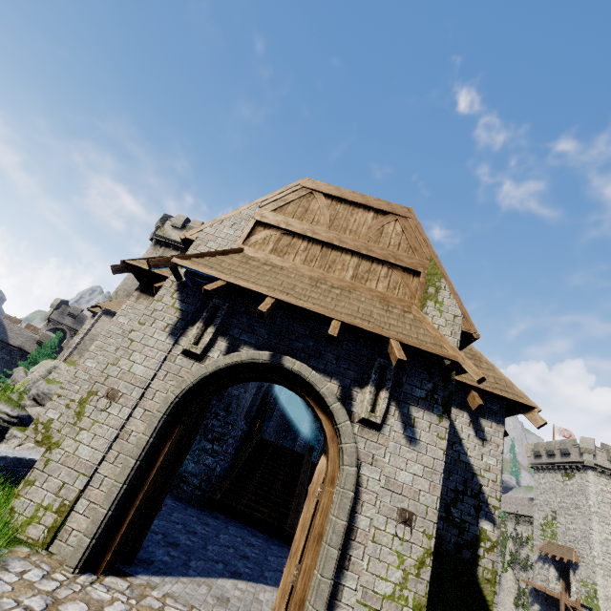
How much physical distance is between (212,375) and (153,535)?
418 centimetres

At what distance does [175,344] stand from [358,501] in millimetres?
4360

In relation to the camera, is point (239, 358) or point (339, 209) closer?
point (239, 358)

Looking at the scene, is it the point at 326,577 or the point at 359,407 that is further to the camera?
the point at 359,407

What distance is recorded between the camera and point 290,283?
6.47 m

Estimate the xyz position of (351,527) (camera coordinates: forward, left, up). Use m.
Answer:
(4.80, -0.73, -3.49)

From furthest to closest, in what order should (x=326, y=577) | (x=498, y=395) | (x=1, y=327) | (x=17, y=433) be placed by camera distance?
(x=1, y=327)
(x=17, y=433)
(x=498, y=395)
(x=326, y=577)

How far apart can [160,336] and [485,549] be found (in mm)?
8845

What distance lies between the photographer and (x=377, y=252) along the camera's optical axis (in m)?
7.41

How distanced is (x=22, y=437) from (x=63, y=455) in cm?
440

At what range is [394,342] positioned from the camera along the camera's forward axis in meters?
5.43

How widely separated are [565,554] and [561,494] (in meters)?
6.66

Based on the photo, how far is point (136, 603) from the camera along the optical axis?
13.6 feet

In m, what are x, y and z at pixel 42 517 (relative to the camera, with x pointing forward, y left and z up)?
(4.62, 3.98, -3.21)

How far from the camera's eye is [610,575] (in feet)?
106

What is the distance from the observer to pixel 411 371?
601 centimetres

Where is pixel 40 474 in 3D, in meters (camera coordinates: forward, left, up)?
(4.88, 4.23, -2.71)

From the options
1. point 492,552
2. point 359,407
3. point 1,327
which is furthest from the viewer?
point 1,327

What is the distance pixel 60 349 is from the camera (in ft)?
152

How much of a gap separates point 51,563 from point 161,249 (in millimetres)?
36673

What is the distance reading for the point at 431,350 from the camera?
540cm

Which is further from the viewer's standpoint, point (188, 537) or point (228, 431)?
point (228, 431)

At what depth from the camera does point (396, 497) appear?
498 cm
